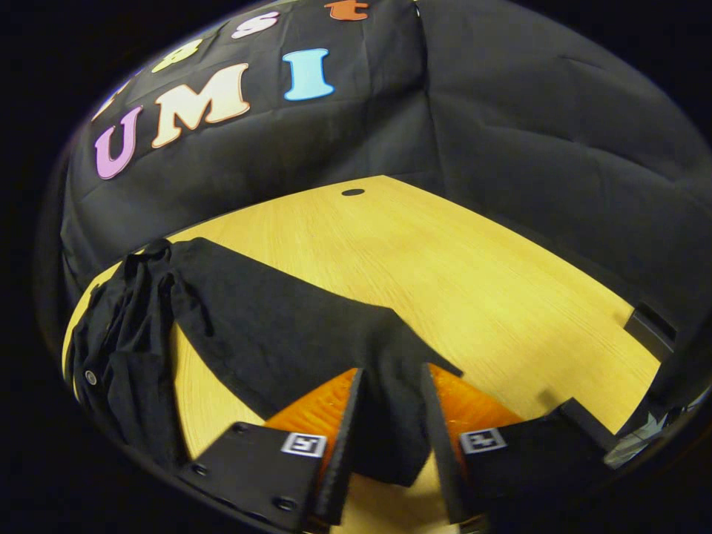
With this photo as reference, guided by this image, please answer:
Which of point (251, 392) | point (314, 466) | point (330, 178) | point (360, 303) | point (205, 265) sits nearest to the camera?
point (314, 466)

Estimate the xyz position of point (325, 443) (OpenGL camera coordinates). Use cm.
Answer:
(-1.3, -6.4, -6.0)

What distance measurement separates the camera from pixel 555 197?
0.48m

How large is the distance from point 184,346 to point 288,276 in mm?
136

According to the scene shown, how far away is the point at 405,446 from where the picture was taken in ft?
0.30

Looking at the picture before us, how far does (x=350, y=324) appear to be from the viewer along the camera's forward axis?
0.17 meters

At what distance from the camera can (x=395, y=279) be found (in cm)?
22.4

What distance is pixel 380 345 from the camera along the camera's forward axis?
0.15 meters

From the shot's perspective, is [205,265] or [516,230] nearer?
[205,265]

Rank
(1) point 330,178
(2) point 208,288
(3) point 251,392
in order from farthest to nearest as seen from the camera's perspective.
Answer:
1. (1) point 330,178
2. (2) point 208,288
3. (3) point 251,392

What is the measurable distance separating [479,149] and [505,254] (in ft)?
2.04

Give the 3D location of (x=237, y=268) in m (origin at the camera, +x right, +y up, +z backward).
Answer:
(-0.143, 0.002, -0.272)

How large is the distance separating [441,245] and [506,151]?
585 millimetres

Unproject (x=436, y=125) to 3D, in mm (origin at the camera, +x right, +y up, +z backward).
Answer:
(270, 602, -729)

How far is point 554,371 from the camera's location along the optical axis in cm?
10.8

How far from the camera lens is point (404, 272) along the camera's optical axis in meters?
0.23

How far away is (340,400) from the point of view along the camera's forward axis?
9.4cm

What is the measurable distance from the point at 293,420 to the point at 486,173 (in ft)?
2.77

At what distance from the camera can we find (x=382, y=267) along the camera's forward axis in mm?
244

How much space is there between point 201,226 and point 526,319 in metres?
0.66

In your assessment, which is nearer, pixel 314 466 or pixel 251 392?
pixel 314 466

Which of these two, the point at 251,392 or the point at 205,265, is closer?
the point at 251,392

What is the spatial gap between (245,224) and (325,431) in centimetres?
45.6
